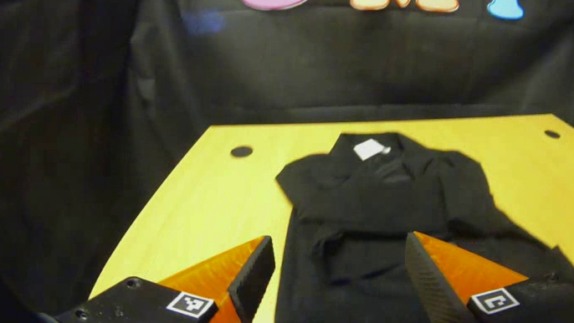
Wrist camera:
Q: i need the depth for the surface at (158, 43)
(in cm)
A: 73.0
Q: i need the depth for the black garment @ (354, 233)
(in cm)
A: 29.5
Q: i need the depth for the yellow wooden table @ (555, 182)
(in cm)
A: 29.4
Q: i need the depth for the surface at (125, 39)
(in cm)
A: 63.1
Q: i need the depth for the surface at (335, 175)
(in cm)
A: 43.1
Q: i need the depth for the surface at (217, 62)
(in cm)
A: 75.8
